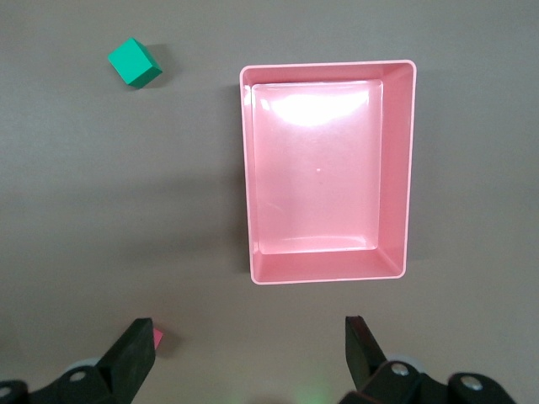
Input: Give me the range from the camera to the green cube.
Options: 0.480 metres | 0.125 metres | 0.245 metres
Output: 0.480 metres
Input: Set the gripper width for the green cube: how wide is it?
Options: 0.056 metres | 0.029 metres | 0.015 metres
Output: 0.056 metres
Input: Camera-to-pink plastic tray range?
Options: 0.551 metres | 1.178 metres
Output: 0.551 metres
